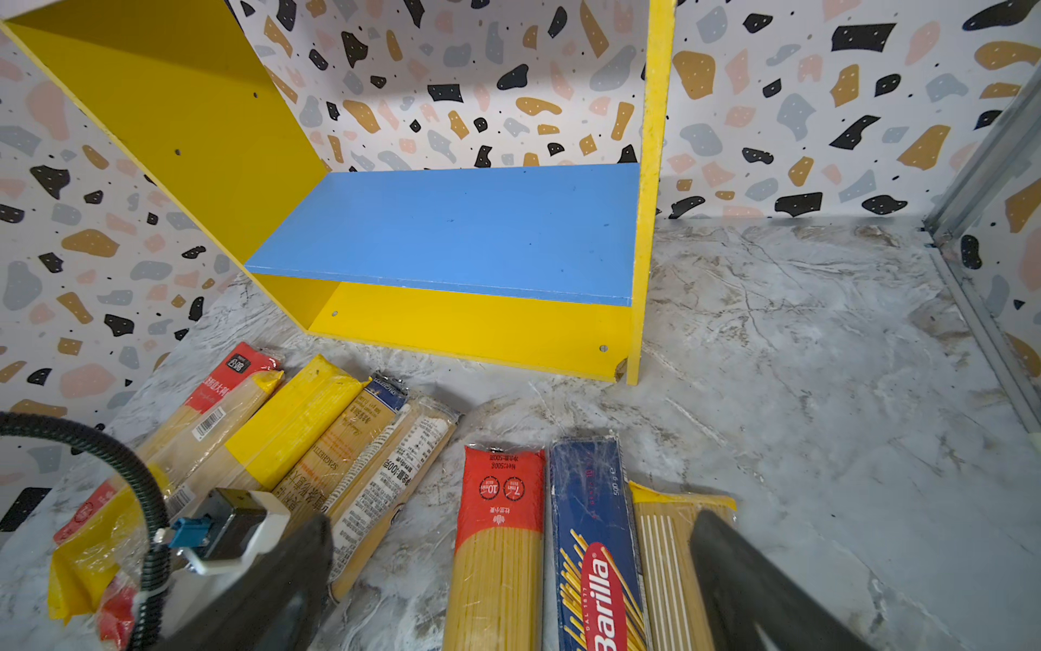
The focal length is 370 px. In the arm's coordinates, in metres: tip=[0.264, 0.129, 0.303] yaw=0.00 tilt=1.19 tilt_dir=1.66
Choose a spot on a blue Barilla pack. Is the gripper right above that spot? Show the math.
Blue Barilla pack: pixel (602, 616)
Spot straight below the gripper: (580, 615)
Offset right in the picture ≈ 0.017 m
Offset up in the picture ≈ -0.001 m
Picture right, in the arm's axes = (cos(yaw), sin(yaw)) = (cos(0.00), sin(0.00)) = (1.000, 0.000)
Picture up, in the arm's axes = (-sin(yaw), cos(yaw)) = (0.000, 1.000)
Move = offset right * picture right + offset up * picture up = 0.017 * (1.000, 0.000) + (-0.001) * (0.000, 1.000) = (0.017, -0.001) m
Target = tip + move = (0.264, 0.129) + (0.017, -0.001) = (0.281, 0.128) m
Length of the move = sqrt(0.017^2 + (-0.001)^2) = 0.017 m
Lined up (within 0.02 m)? 0.017 < 0.02, so yes
